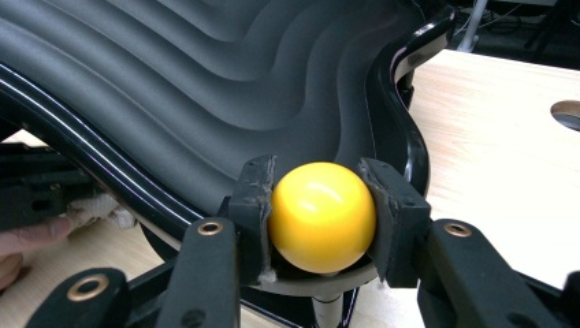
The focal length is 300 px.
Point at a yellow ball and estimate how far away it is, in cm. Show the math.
Location: (323, 217)
Opposite edges: (322, 163), (322, 272)
Size in the image = 272 - 163 = 109 px
Actual size ≈ 3.1 cm
Distance from the camera = focal length × actual size / size in the image = 300 × 3.1 / 109 = 8.5 cm
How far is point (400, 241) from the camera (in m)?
0.074
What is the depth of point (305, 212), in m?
0.079
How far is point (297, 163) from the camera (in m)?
0.155
